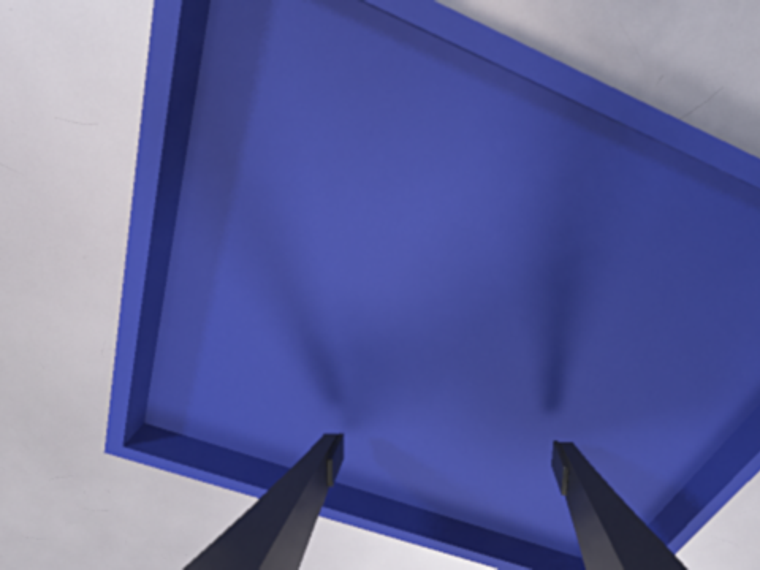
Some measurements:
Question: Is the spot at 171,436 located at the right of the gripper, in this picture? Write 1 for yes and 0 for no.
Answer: 0

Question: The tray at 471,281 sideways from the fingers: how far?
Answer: Best guess: 0.3 inches right.

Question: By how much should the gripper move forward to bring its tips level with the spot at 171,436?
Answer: Approximately 0.5 inches.

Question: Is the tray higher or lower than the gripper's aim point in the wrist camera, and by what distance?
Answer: Approximately 2.6 inches up.

